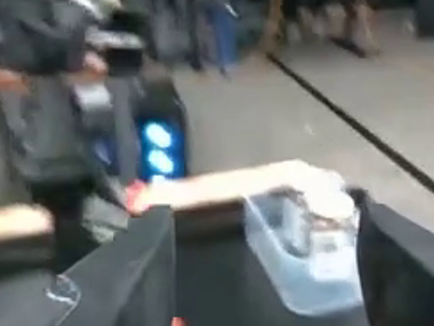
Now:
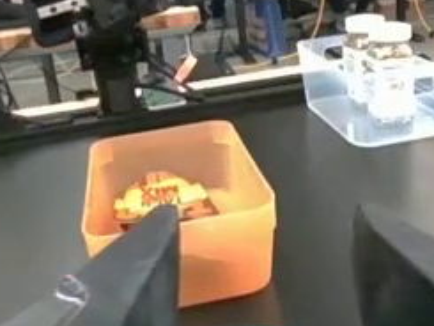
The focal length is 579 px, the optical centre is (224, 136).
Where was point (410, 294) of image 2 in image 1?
on the gripper
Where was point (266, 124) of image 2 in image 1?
[208, 268]
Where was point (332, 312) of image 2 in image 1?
out of view
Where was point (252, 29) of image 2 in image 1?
[202, 35]
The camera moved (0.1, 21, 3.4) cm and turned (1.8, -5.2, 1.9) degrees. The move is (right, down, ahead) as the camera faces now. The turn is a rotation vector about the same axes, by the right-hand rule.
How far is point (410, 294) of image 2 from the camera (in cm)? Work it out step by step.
Match in image 1: it moves with the camera, so can't triangulate
Depth ≈ 8.0 cm
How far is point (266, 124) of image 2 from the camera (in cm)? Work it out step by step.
Match in image 1: (208, 268)
Lens distortion: small
Corrected for the turn = (208, 268) rotated by (-1.8, 5.2, -1.9) degrees = (265, 287)
Disparity in y = 287 - 124 = 163 px
Pixels from centre = 287 - 136 = 151 px
Depth = (focal length × move down - pixels from centre × move ahead) / disparity = (579 × 21 - 151 × 3.4) / 163 = (12159 - 513.4) / 163 = 11645.6 / 163 = 71.4 cm
